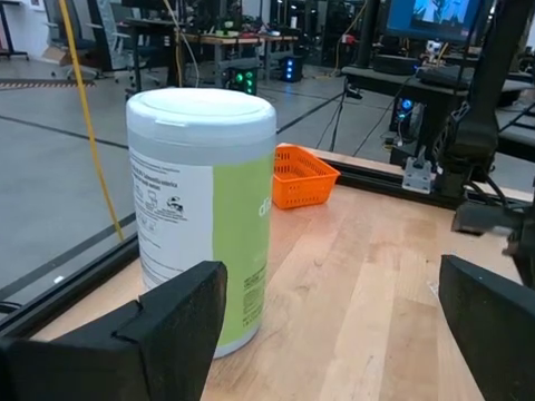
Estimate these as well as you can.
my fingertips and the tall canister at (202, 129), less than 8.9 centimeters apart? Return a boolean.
False
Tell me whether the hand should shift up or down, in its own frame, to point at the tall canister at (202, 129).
Up
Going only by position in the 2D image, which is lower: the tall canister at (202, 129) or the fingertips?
The fingertips
